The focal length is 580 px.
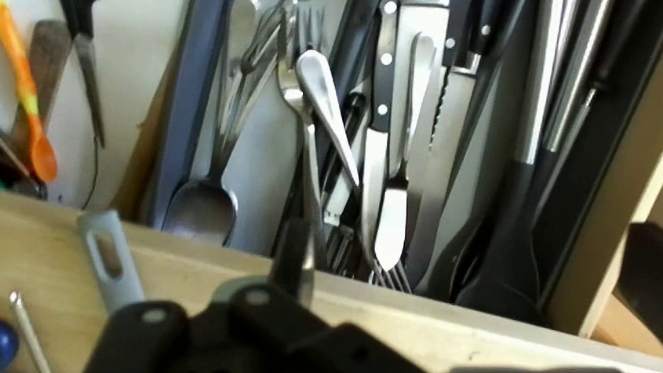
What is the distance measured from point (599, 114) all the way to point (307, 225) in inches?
15.44

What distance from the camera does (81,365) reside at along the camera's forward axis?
316 mm

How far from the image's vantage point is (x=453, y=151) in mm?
471

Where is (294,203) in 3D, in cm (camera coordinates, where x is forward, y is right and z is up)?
(48.7, -3.1, -1.4)

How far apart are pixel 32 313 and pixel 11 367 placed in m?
0.03

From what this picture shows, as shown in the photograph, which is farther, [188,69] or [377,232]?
[377,232]

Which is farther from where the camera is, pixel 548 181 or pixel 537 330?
pixel 548 181

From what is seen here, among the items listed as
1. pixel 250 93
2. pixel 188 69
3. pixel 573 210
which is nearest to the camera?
pixel 188 69

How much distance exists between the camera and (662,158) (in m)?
0.41

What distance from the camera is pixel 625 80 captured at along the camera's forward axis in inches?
17.61

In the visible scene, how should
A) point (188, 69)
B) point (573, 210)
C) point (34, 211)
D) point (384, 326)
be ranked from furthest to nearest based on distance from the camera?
point (573, 210)
point (188, 69)
point (384, 326)
point (34, 211)

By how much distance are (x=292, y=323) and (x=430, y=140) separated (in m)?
0.37

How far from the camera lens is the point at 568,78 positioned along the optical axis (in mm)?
443

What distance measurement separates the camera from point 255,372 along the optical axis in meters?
0.12

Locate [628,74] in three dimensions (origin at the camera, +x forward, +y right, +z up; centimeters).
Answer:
(44.6, 23.5, 8.9)

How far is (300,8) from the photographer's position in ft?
1.42

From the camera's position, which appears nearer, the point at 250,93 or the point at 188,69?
the point at 188,69

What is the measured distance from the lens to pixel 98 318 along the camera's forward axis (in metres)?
0.31

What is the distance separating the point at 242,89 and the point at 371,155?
0.11 meters

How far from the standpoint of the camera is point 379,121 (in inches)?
17.64

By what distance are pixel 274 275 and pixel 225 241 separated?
35.4 centimetres

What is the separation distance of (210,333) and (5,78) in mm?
421

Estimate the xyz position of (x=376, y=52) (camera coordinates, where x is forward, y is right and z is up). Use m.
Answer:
(0.438, 0.034, 0.103)
